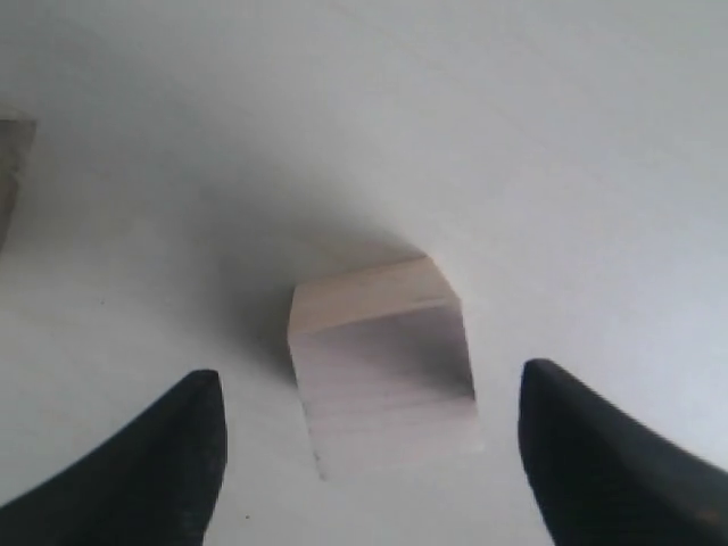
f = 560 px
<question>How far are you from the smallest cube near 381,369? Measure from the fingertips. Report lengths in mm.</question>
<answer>10 mm</answer>
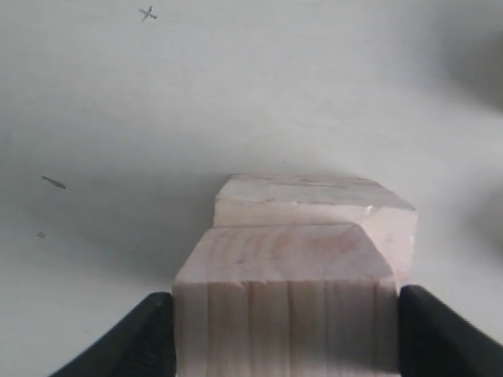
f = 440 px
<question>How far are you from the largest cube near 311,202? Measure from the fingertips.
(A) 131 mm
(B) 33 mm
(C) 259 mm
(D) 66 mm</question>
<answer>D</answer>
